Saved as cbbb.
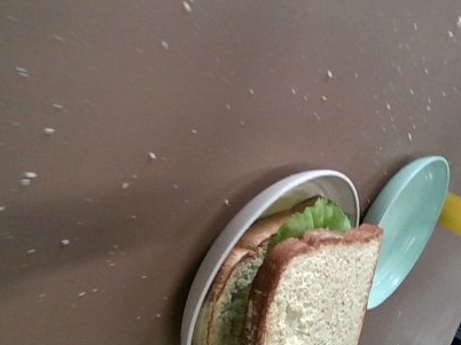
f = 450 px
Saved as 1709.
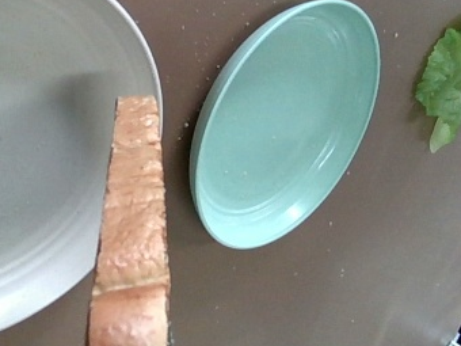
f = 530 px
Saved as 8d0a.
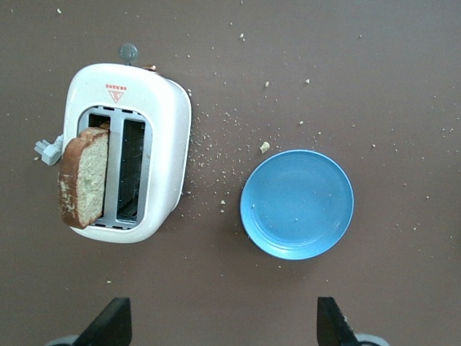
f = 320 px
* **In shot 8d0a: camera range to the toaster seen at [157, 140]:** 15.1 in
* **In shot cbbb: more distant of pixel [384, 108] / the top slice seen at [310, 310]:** pixel [384, 108]
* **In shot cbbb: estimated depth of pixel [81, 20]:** 7.3 in
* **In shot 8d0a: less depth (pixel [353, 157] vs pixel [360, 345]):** pixel [360, 345]
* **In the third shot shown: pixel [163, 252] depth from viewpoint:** 22.8 in
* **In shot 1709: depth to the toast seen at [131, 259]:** 5.3 in
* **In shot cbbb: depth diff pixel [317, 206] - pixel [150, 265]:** 2.2 in
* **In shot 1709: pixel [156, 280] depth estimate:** 5.2 in
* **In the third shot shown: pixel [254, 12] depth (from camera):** 20.1 in
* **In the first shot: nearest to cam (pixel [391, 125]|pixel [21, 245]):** pixel [21, 245]
